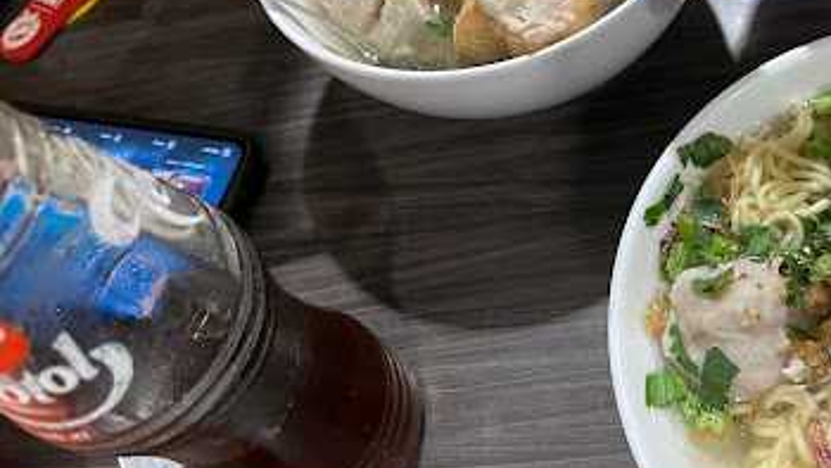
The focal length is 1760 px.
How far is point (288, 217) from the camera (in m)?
0.630
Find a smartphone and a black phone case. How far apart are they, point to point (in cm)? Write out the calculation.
Smartphone: at (172, 153), depth ≈ 64.0 cm
Black phone case: at (243, 141), depth ≈ 63.5 cm
Offset across the image ≈ 2.7 cm
Depth offset = 64.0 - 63.5 = 0.5 cm
Distance = √(offset across the image² + depth offset²) = √(2.7² + 0.5²) = 2.7 cm
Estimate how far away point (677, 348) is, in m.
0.529
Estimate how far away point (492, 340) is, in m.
0.585
